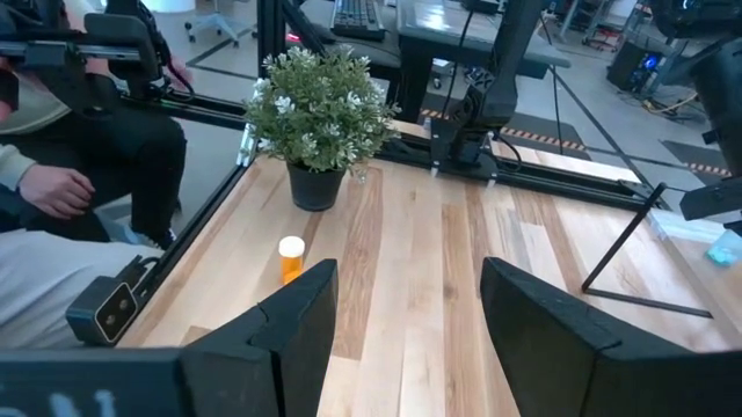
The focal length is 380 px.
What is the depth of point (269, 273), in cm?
45.3
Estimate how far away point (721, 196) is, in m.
0.261
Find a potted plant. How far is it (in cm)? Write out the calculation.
Pixel: (315, 116)
Opposite edges: (267, 154), (373, 81)
Apparent size = sqrt((373 - 267)^2 + (154 - 81)^2) = 129 px
True size: about 16.2 cm
Depth = focal length * true size / apparent size = 380 * 16.2 / 129 = 47.7 cm
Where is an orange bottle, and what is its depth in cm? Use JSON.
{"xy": [291, 257], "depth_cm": 40.9}
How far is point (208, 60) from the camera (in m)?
3.196
